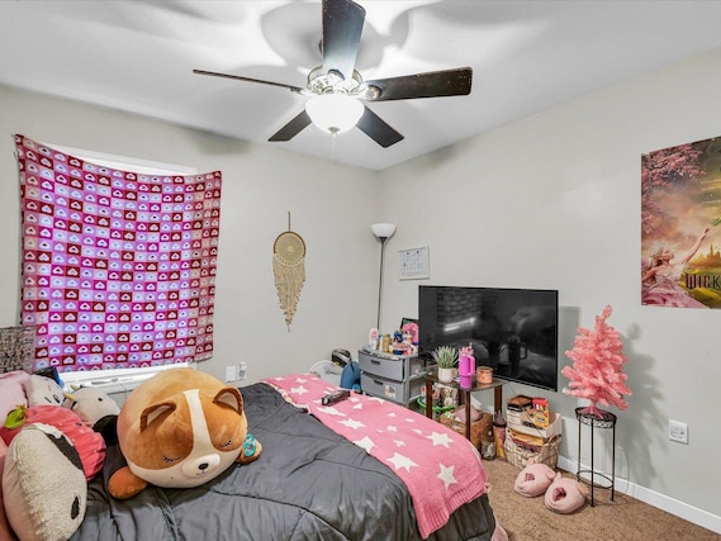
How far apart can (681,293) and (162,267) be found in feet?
11.4

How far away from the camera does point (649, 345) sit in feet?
7.19

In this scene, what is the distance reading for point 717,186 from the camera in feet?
6.41

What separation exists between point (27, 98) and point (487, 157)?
11.0 ft

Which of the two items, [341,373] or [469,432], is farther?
[341,373]

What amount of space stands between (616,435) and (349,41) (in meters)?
2.71

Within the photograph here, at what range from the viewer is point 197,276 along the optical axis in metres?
3.05

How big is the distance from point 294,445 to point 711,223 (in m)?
2.46

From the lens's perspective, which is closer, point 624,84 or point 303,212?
point 624,84

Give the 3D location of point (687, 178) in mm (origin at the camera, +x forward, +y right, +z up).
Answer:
(2058, 1851, 523)

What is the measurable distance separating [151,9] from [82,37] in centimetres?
52

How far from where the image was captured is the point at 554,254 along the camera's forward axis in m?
2.66

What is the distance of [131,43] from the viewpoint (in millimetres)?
1972

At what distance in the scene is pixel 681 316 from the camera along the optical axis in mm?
2077

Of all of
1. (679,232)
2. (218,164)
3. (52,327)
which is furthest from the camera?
(218,164)

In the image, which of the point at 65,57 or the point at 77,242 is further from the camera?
the point at 77,242

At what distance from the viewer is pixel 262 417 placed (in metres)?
1.98

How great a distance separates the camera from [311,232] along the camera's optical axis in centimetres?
375

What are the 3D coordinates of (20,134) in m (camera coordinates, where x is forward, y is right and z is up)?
(2.39, -2.20, 0.88)

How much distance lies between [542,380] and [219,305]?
259cm

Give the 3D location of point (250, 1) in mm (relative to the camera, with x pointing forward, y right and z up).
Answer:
(1656, -496, 1209)

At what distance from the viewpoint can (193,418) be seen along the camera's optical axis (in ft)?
4.32

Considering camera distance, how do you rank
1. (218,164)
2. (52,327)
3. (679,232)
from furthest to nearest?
(218,164) > (52,327) > (679,232)
